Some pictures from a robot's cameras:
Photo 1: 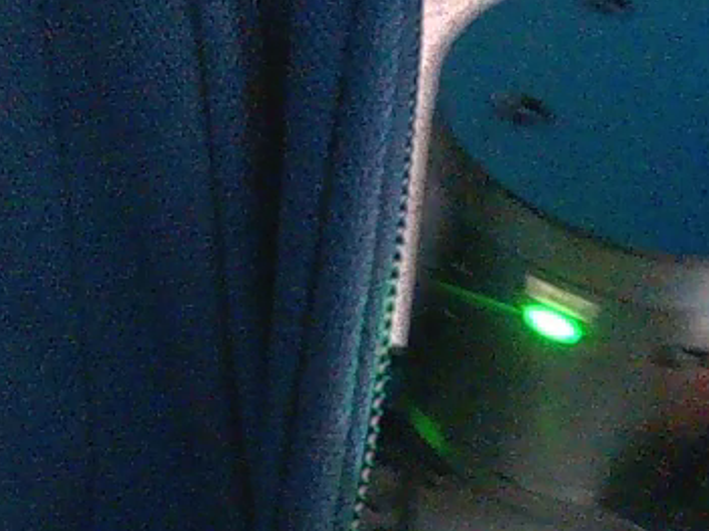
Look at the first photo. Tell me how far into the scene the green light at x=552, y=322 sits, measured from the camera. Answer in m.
0.085 meters

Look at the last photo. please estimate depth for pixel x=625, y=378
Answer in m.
0.088 meters

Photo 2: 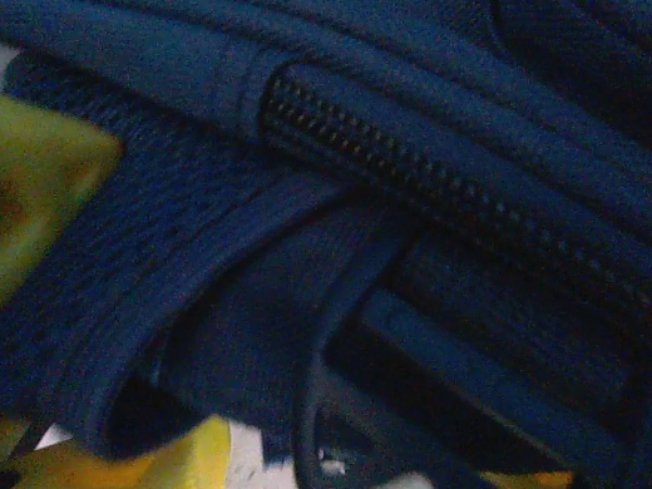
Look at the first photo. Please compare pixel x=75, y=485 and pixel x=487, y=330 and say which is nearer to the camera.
pixel x=487, y=330

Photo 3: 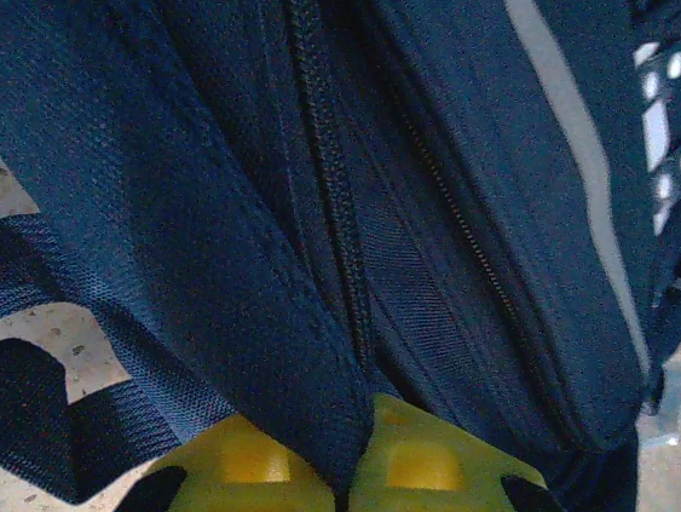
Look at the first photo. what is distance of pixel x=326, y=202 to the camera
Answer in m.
0.072 meters

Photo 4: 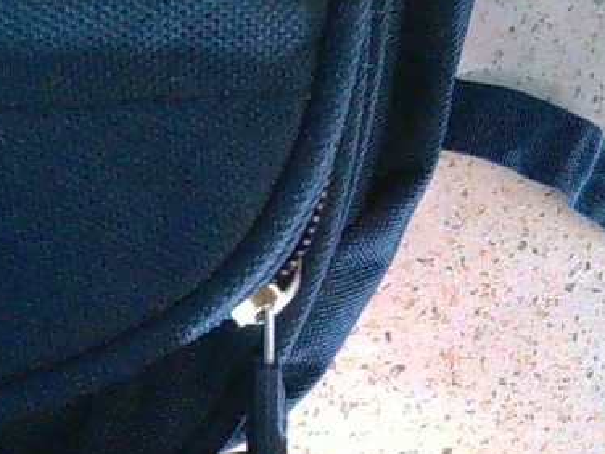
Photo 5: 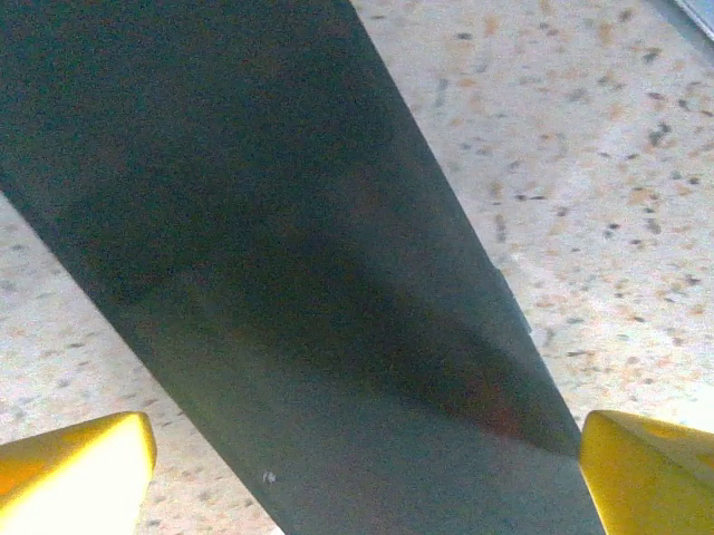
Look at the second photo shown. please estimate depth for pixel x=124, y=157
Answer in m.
0.076 meters

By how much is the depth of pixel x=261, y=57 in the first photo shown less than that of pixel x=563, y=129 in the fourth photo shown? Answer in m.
0.118 meters

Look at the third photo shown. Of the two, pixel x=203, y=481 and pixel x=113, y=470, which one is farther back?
pixel x=113, y=470

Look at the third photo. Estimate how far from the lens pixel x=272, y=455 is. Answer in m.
0.072 meters

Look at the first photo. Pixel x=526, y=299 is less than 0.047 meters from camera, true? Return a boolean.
false

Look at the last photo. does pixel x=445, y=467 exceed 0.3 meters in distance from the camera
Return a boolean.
false

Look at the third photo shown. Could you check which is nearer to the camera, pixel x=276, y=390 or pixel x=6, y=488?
pixel x=276, y=390

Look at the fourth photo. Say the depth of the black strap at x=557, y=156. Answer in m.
0.207 meters

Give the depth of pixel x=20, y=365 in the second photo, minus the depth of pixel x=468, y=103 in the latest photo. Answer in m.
-0.038 meters

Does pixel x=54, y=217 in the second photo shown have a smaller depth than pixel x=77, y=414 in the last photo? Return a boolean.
true

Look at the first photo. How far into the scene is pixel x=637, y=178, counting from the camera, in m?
0.081 meters

